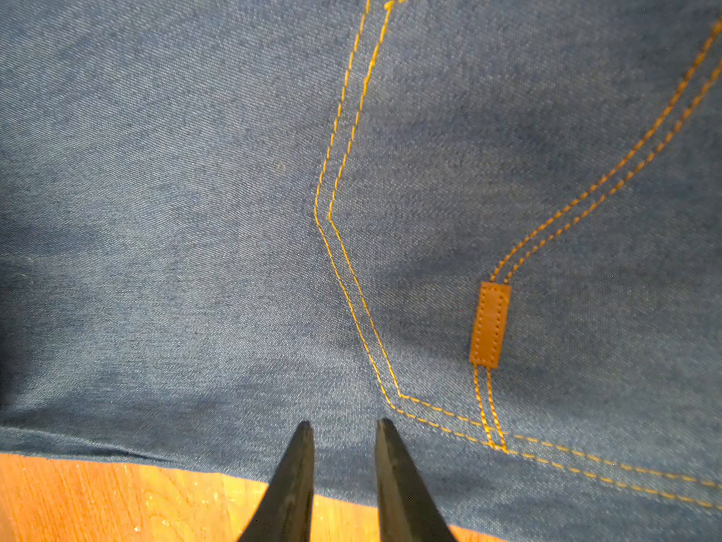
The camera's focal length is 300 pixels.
The 3D distance between pixel x=163, y=278 and pixel x=467, y=277 comes to 13.0 cm.
Pixel x=467, y=277 is at a depth of 11.2 cm.
In camera coordinates, pixel x=105, y=308 has a depth of 14.7 cm.
The distance between the lens and pixel x=163, y=278 is 13.4 cm.
Measured from the camera, pixel x=264, y=57 is 10.2 cm away.
Comparing pixel x=674, y=468 and pixel x=200, y=426, the more distant object is pixel x=200, y=426.
The distance between the lens and pixel x=278, y=381 is 13.6 cm.
